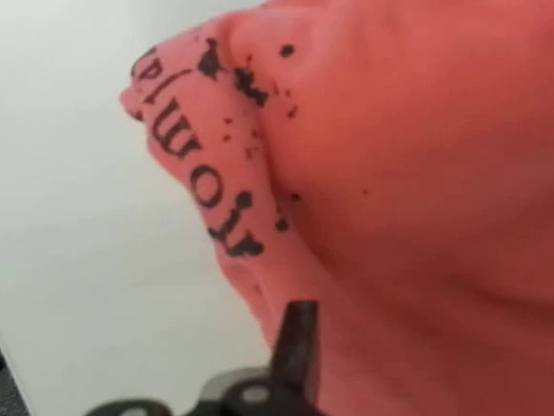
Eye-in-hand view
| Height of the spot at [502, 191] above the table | 70 mm |
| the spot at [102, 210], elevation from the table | 0 mm |
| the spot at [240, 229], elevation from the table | 80 mm |
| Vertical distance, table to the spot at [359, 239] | 72 mm |
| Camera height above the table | 244 mm |
